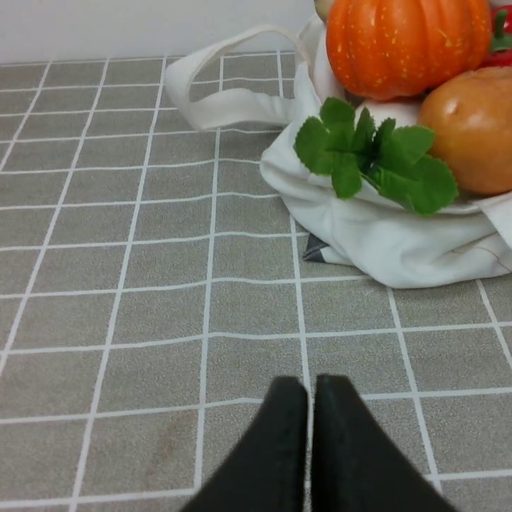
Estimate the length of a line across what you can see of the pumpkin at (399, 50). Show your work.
True span: about 8.1 cm
Edges: (326, 50), (490, 50)
Span in pixels = 490 - 326 = 164 px
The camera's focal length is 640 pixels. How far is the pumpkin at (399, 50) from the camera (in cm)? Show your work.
Distance = focal length * true span / span in pixels = 640 * 8.1 / 164 = 31.6 cm
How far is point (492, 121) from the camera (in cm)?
28.9
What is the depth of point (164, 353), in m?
0.307
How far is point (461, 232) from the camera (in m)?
0.316
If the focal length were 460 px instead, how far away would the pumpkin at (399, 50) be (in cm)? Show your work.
Distance = focal length * true span / span in pixels = 460 * 8.1 / 164 = 22.7 cm
